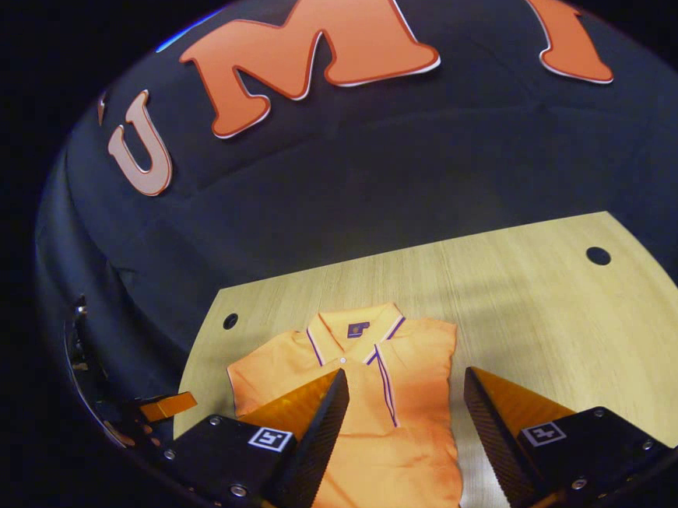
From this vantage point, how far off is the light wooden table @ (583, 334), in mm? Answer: 196 millimeters
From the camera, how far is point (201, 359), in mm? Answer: 487 millimeters
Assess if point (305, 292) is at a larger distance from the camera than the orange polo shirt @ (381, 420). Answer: Yes
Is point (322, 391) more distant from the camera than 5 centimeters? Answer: Yes
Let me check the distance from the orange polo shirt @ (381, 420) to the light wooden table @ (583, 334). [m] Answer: 0.306 meters
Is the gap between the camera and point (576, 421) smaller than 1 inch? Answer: No
